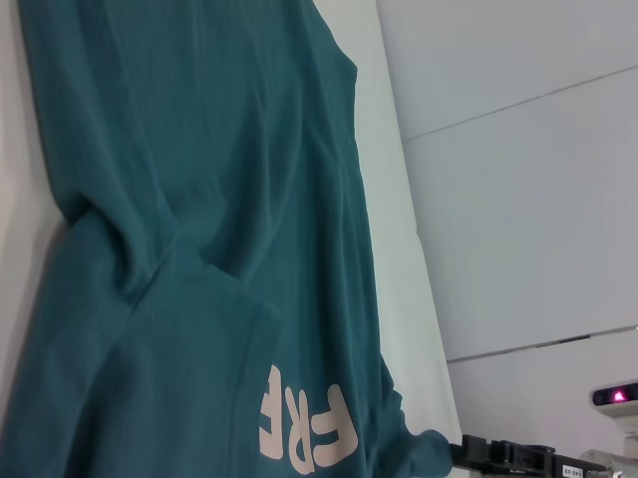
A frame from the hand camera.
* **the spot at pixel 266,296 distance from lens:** 37.2 centimeters
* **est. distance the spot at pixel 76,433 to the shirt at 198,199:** 14.9 centimeters
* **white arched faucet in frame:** False
